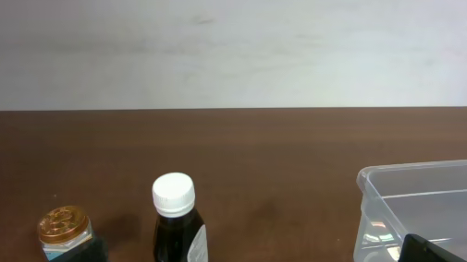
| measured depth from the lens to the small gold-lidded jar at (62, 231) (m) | 0.255 |
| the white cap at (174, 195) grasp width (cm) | 2.8 |
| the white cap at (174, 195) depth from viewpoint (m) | 0.211 |
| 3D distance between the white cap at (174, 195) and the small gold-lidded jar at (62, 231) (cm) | 12.4 |
